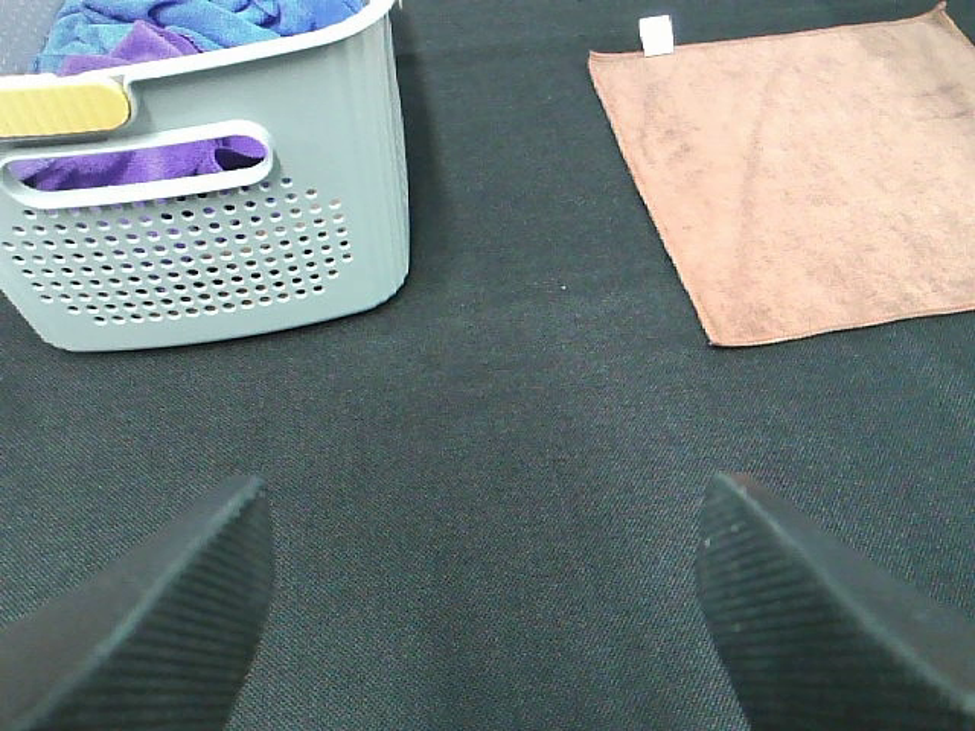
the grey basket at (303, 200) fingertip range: 30.4 cm.
